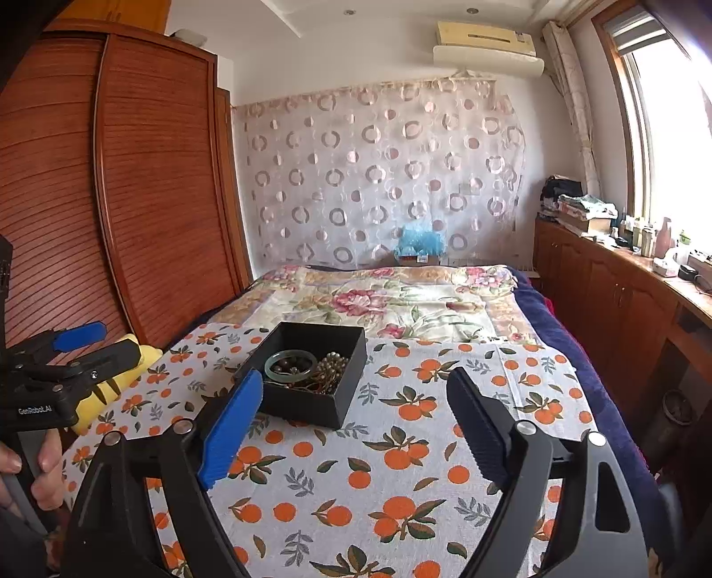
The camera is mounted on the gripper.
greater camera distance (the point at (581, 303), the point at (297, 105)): the point at (297, 105)
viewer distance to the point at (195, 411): 0.31 m
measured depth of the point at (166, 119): 0.78 m
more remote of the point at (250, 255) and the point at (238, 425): the point at (250, 255)
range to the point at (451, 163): 1.80 m
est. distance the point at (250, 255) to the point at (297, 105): 1.42 m
